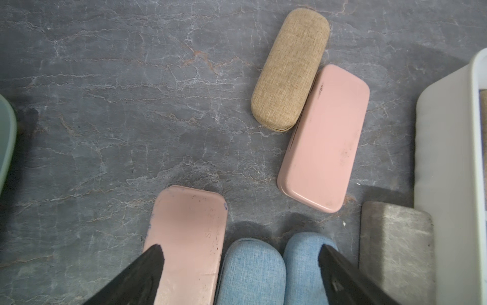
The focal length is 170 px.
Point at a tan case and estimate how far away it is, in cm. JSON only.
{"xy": [290, 69], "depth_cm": 19.5}
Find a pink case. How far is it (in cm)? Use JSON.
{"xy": [325, 137], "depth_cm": 19.2}
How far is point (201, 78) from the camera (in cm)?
21.1
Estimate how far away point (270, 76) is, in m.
0.194
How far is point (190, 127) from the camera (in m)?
0.199
